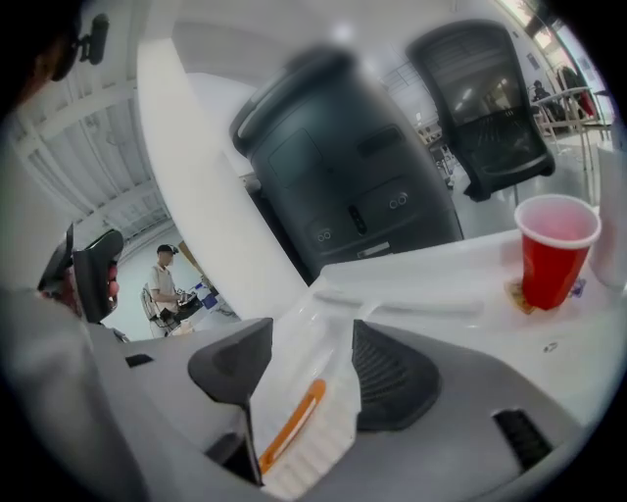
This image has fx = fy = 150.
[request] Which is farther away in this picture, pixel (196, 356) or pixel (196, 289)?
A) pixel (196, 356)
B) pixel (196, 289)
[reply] B) pixel (196, 289)
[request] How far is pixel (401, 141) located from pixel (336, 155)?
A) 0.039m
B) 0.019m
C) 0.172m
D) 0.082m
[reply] C) 0.172m
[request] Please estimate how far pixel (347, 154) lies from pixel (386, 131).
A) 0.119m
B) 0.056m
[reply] A) 0.119m
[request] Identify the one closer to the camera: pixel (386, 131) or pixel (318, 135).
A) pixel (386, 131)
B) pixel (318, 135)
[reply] A) pixel (386, 131)
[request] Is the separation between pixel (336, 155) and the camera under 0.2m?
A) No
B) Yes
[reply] A) No
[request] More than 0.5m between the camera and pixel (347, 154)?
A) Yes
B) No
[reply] B) No
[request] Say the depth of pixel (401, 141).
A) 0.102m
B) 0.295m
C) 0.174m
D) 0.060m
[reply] B) 0.295m
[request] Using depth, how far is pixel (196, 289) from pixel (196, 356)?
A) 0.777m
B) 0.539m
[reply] A) 0.777m
